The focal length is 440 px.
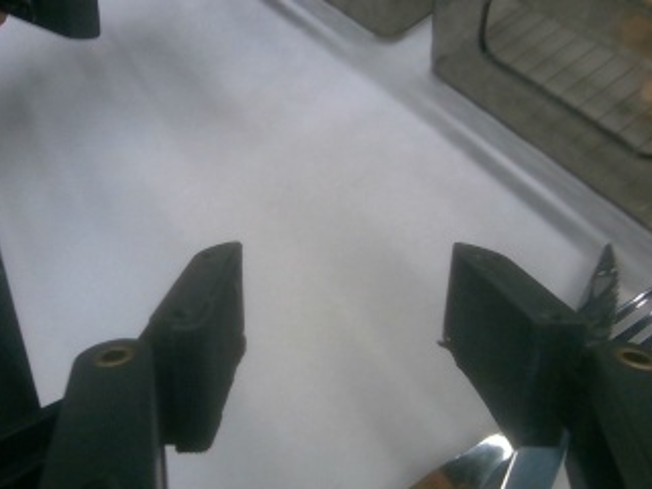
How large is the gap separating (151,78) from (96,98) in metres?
0.037

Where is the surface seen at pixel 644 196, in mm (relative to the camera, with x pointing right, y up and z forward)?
(116, 18, 166)

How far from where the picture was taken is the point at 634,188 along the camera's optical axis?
168 mm

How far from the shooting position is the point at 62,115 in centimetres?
26.5

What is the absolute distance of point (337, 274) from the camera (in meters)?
0.189

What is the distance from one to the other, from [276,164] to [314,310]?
3.17 inches

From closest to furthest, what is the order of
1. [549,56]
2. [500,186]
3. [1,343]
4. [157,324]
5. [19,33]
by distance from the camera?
[157,324], [549,56], [500,186], [1,343], [19,33]

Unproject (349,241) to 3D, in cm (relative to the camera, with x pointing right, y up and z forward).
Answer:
(1.0, 0.1, 19.6)

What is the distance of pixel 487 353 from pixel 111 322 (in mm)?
170

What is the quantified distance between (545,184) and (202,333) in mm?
174

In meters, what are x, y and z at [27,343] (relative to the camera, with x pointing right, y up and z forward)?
(-0.138, -0.046, 0.197)

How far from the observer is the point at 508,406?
0.077 meters

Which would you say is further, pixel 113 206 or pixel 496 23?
pixel 113 206

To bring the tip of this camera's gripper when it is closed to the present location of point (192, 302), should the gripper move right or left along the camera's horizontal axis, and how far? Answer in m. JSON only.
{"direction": "left", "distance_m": 0.026}

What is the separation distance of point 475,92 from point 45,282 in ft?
0.745

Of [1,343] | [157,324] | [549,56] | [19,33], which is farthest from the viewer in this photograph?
[19,33]

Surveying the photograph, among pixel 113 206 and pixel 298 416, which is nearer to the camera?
pixel 298 416

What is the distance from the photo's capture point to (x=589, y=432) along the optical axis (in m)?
0.065

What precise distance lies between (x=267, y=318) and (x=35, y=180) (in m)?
0.167

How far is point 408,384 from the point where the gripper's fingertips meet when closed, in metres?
0.074

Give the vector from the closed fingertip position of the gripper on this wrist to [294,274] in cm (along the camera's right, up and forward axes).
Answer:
(-1.7, -0.6, 8.0)

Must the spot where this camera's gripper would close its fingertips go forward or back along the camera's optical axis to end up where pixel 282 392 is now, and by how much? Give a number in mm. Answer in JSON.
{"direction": "forward", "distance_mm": 57}

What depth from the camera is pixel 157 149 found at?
9.44 inches

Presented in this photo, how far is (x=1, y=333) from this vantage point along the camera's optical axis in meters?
0.285

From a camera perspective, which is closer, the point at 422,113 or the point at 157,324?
the point at 157,324

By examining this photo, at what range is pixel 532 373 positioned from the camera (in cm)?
7.1

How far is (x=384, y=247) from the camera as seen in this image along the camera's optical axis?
192mm
